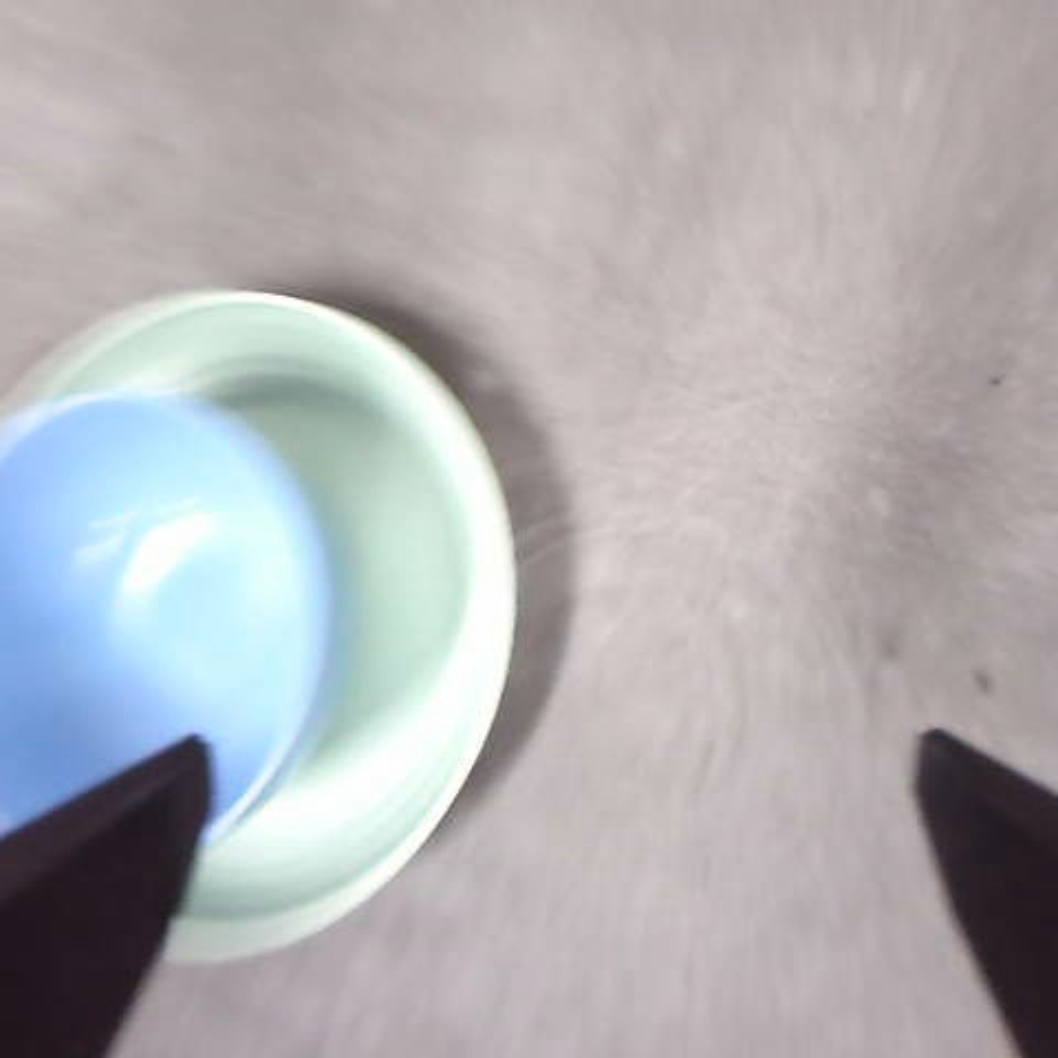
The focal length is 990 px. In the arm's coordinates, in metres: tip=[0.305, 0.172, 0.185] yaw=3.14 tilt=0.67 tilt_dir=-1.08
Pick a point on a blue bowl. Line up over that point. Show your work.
Blue bowl: at (117, 585)
Going straight down, the gripper lands at: (768, 748)
Offset right in the picture ≈ -0.202 m
Offset up in the picture ≈ 0.049 m
Picture right, in the arm's axes = (cos(yaw), sin(yaw)) = (cos(3.14), sin(3.14)) = (-1.000, 0.002)
Picture up, in the arm's axes = (-sin(yaw), cos(yaw)) = (-0.002, -1.000)
Move = offset right · picture right + offset up · picture up = -0.202 · (-1.000, 0.002) + 0.049 · (-0.002, -1.000) = (0.202, -0.049) m
New position = tip + move = (0.305, 0.172) + (0.202, -0.049) = (0.507, 0.123) m
Length of the move = √(0.202² + (-0.049)²) = 0.208 m
Lined up to begin with (within 0.02 m)? 0.208 ≥ 0.02, so no
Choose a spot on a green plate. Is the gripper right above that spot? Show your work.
Green plate: at (393, 463)
Going straight down, the gripper lands at: (768, 748)
Offset right in the picture ≈ -0.103 m
Offset up in the picture ≈ 0.081 m
Picture right, in the arm's axes = (cos(yaw), sin(yaw)) = (cos(3.14), sin(3.14)) = (-1.000, 0.002)
Picture up, in the arm's axes = (-sin(yaw), cos(yaw)) = (-0.002, -1.000)
Move = offset right · picture right + offset up · picture up = -0.103 · (-1.000, 0.002) + 0.081 · (-0.002, -1.000) = (0.103, -0.081) m
New position = tip + move = (0.305, 0.172) + (0.103, -0.081) = (0.408, 0.091) m
Length of the move = √(0.103² + (-0.081)²) = 0.131 m
Lined up (within 0.02 m)? 0.131 ≥ 0.02, so no
